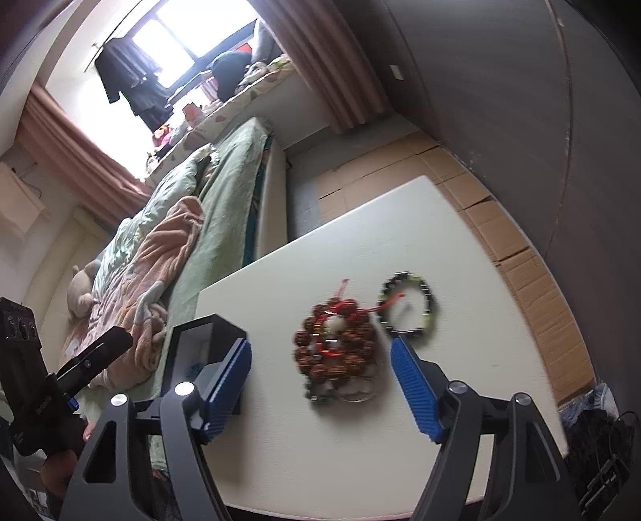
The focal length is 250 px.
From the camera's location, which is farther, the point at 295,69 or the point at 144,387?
the point at 295,69

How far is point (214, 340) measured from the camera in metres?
0.261

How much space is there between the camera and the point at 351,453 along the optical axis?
17.3cm

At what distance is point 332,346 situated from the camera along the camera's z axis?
0.225 meters

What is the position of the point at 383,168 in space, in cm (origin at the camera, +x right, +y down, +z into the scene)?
(31.1, -51.4, 109.9)

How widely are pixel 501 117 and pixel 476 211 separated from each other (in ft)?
1.171

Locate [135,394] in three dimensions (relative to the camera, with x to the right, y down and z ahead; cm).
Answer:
(-41.0, 26.7, 38.5)

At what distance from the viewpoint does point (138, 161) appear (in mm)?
1690

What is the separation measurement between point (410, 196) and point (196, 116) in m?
1.893

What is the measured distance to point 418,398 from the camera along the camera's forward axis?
7.9 centimetres

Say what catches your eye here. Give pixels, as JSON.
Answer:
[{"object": "brown bead bracelet", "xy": [337, 345]}, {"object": "clear-bead strand", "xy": [353, 391]}]

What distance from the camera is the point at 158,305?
469 millimetres

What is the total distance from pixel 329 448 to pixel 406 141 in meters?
1.382

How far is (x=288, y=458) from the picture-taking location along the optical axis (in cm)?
19.4

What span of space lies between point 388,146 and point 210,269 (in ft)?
3.760

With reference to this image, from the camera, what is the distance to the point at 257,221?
2.715ft

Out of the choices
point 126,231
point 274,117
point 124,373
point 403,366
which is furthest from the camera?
point 274,117

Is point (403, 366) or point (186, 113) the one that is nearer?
point (403, 366)
